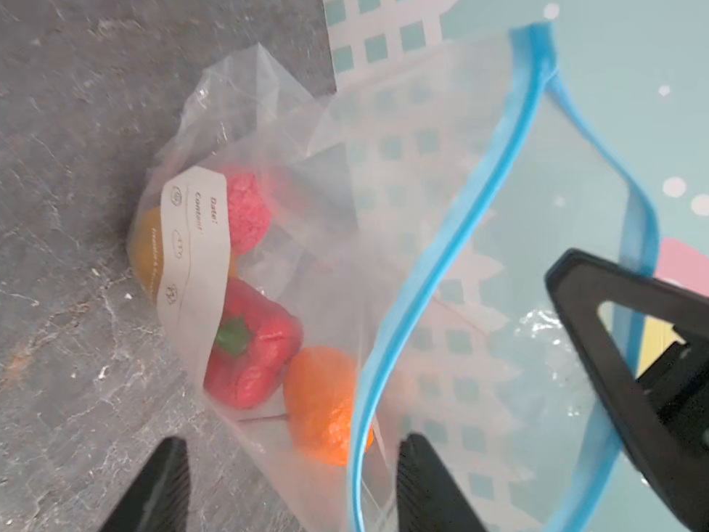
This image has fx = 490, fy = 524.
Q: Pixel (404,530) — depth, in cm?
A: ~8.5 cm
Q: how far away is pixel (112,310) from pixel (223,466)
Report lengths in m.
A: ~0.160 m
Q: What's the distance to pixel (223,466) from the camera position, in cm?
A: ~40.4 cm
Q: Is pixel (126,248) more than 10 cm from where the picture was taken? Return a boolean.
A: True
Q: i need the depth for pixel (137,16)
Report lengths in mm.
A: ~325 mm
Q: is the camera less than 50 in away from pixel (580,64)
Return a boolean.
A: True
